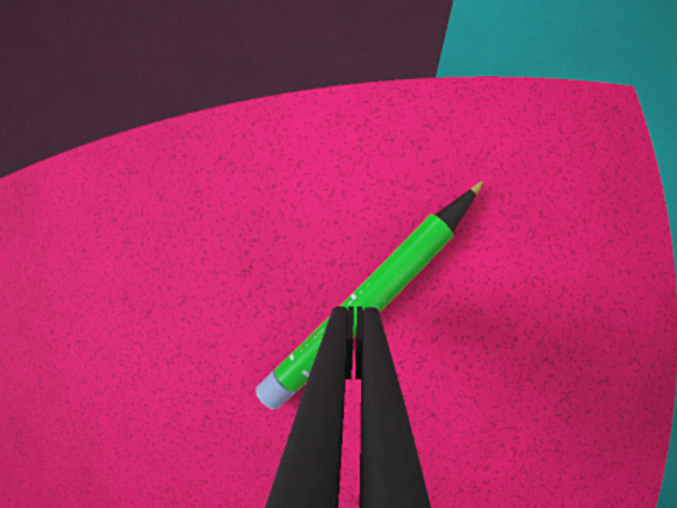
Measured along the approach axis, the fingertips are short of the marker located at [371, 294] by 1.9 cm.
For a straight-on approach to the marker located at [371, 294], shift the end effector 0.6 cm to the right and 0.2 cm up.
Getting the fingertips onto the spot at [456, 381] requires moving 4.2 cm to the right, 3.5 cm down and 1.3 cm forward.
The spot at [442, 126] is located 9.4 cm from the end effector's fingertips.
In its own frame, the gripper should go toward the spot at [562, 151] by 9.4 cm to the right and 5.6 cm up.
